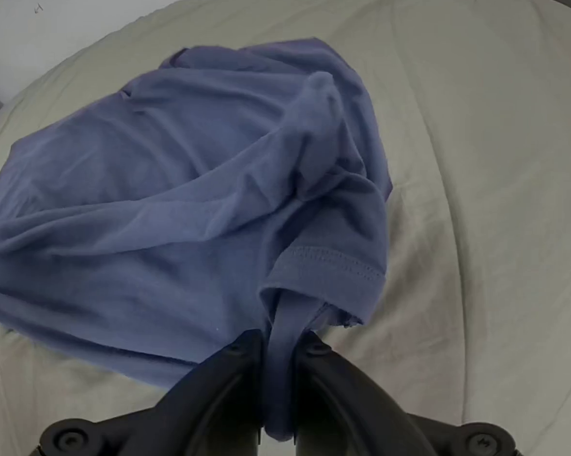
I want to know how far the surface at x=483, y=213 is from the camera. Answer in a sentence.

Relative to the camera, the surface at x=483, y=213 sits at a depth of 150 mm.

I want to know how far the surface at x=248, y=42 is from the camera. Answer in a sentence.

Relative to the camera, the surface at x=248, y=42 sits at a depth of 296 mm.

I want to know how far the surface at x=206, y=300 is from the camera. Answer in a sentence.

Relative to the camera, the surface at x=206, y=300 sits at a depth of 157 mm.

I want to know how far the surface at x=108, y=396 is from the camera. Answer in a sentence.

Relative to the camera, the surface at x=108, y=396 sits at a depth of 145 mm.

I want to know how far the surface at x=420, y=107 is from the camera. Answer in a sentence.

Relative to the camera, the surface at x=420, y=107 sits at a depth of 194 mm.

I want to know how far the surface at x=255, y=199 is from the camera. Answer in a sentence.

Relative to the camera, the surface at x=255, y=199 sits at a depth of 168 mm.

